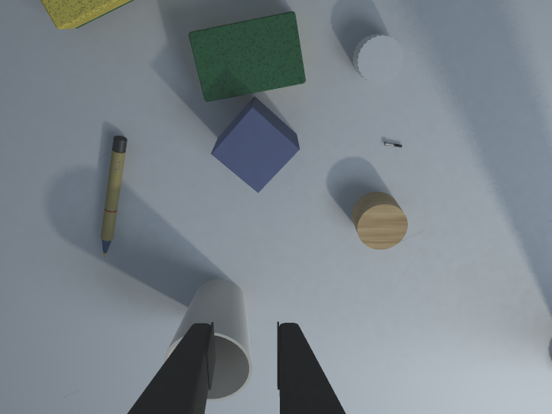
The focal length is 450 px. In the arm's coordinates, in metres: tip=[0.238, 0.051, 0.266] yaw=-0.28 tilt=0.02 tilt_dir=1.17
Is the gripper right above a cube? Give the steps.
Cube: at (256, 145)
Spot straight below the gripper: (261, 145)
Error right in the image ≈ -0.004 m
Error up in the image ≈ 0.000 m
Image right, in the arm's axes = (cos(yaw), sin(yaw)) = (cos(-0.28), sin(-0.28)) = (0.961, -0.276)
Image up, in the arm's axes = (-sin(yaw), cos(yaw)) = (0.276, 0.961)
Move = error right · image right + error up · image up = -0.004 · (0.961, -0.276) + 0.000 · (0.276, 0.961) = (-0.004, 0.001) m
Target = tip + move = (0.238, 0.051) + (-0.004, 0.001) = (0.234, 0.052) m
Length of the move = √((-0.004)² + 0.001²) = 0.004 m
Lined up (within 0.02 m)? 0.004 < 0.02, so yes
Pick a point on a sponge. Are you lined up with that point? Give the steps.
Sponge: at (248, 56)
Spot straight below the gripper: (261, 145)
Error right in the image ≈ -0.011 m
Error up in the image ≈ 0.073 m
Image right, in the arm's axes = (cos(yaw), sin(yaw)) = (cos(-0.28), sin(-0.28)) = (0.961, -0.276)
Image up, in the arm's axes = (-sin(yaw), cos(yaw)) = (0.276, 0.961)
Move = error right · image right + error up · image up = -0.011 · (0.961, -0.276) + 0.073 · (0.276, 0.961) = (0.010, 0.073) m
Target = tip + move = (0.238, 0.051) + (0.010, 0.073) = (0.248, 0.124) m
Length of the move = √(0.010² + 0.073²) = 0.074 m
Lined up (within 0.02 m)? 0.074 ≥ 0.02, so no
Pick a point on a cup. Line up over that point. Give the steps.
Cup: at (228, 324)
Spot straight below the gripper: (261, 145)
Error right in the image ≈ -0.032 m
Error up in the image ≈ -0.167 m
Image right, in the arm's axes = (cos(yaw), sin(yaw)) = (cos(-0.28), sin(-0.28)) = (0.961, -0.276)
Image up, in the arm's axes = (-sin(yaw), cos(yaw)) = (0.276, 0.961)
Move = error right · image right + error up · image up = -0.032 · (0.961, -0.276) + (-0.167) · (0.276, 0.961) = (-0.077, -0.152) m
Target = tip + move = (0.238, 0.051) + (-0.077, -0.152) = (0.161, -0.101) m
Length of the move = √((-0.077)² + (-0.152)²) = 0.170 m
Already lined up (within 0.02 m)? 0.170 ≥ 0.02, so no
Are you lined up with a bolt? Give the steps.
Bolt: at (392, 144)
Spot straight below the gripper: (261, 145)
Error right in the image ≈ 0.130 m
Error up in the image ≈ -0.014 m
Image right, in the arm's axes = (cos(yaw), sin(yaw)) = (cos(-0.28), sin(-0.28)) = (0.961, -0.276)
Image up, in the arm's axes = (-sin(yaw), cos(yaw)) = (0.276, 0.961)
Move = error right · image right + error up · image up = 0.130 · (0.961, -0.276) + (-0.014) · (0.276, 0.961) = (0.121, -0.049) m
Target = tip + move = (0.238, 0.051) + (0.121, -0.049) = (0.359, 0.002) m
Length of the move = √(0.121² + (-0.049)²) = 0.131 m
Lined up (within 0.02 m)? 0.131 ≥ 0.02, so no
